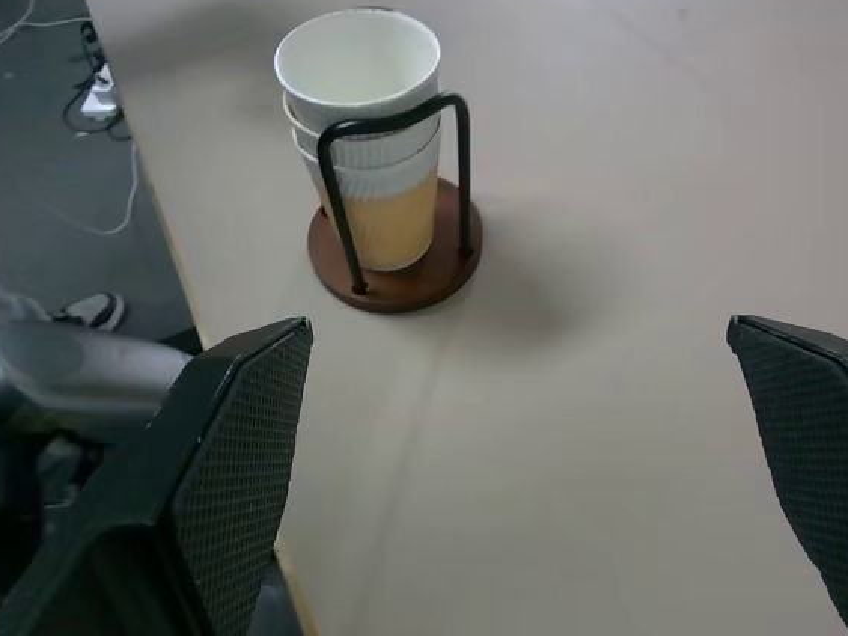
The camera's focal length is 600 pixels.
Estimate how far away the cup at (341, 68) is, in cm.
24.7
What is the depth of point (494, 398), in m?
0.296
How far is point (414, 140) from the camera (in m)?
0.253
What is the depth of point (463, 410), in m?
0.293
